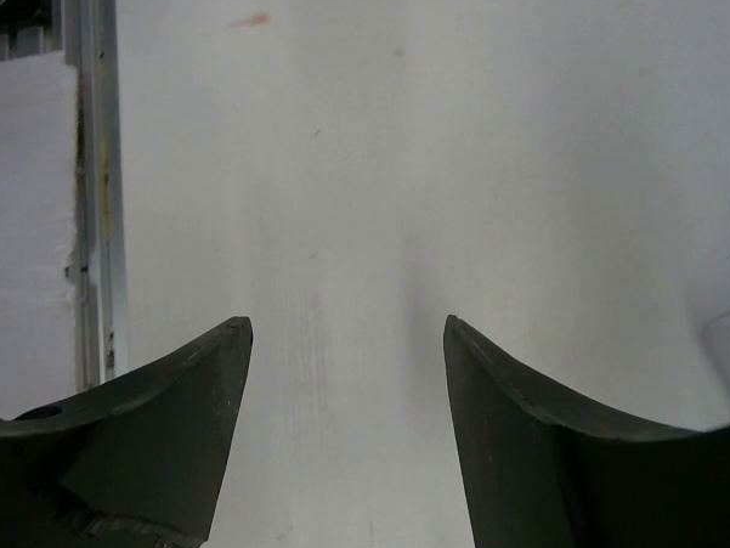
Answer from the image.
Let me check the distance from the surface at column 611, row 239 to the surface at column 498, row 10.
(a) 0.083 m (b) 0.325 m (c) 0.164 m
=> c
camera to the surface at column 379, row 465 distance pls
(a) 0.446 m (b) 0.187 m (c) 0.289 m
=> c
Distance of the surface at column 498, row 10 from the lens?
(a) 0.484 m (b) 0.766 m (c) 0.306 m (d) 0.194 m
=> c
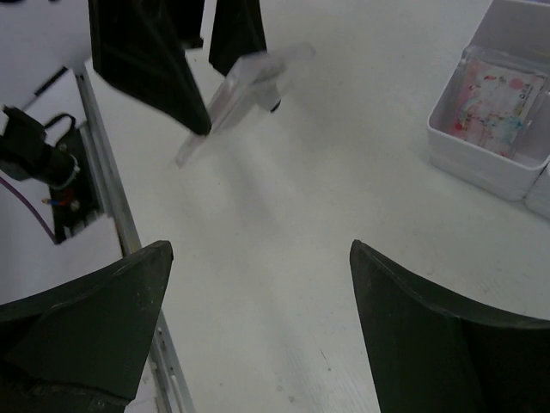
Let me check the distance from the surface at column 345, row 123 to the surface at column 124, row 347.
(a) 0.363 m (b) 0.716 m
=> a
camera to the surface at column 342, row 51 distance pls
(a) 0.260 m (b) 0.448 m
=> b
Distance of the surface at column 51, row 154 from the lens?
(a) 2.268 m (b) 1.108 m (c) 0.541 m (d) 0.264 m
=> c
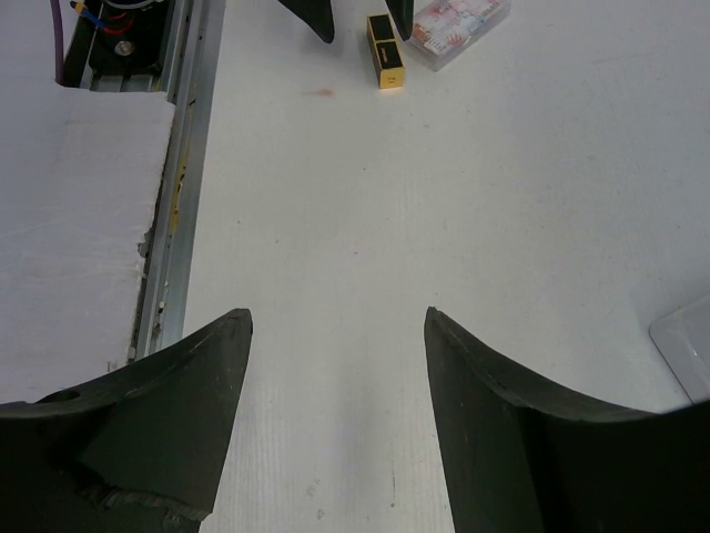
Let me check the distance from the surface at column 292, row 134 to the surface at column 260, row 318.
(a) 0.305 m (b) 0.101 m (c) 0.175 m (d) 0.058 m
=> c
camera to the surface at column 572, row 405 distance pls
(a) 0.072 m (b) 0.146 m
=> a
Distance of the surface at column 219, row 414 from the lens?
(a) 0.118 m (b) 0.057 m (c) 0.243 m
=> a
